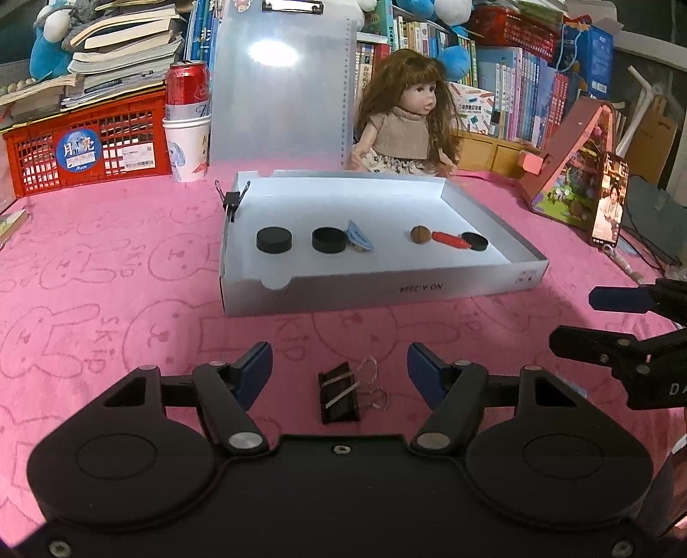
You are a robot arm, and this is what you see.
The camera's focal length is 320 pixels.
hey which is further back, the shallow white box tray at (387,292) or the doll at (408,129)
The doll.
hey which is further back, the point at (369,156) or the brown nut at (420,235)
The point at (369,156).
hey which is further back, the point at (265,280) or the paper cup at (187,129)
The paper cup at (187,129).
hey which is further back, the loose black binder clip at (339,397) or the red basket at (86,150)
The red basket.
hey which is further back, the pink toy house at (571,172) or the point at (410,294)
The pink toy house at (571,172).
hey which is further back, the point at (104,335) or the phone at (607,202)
The phone at (607,202).
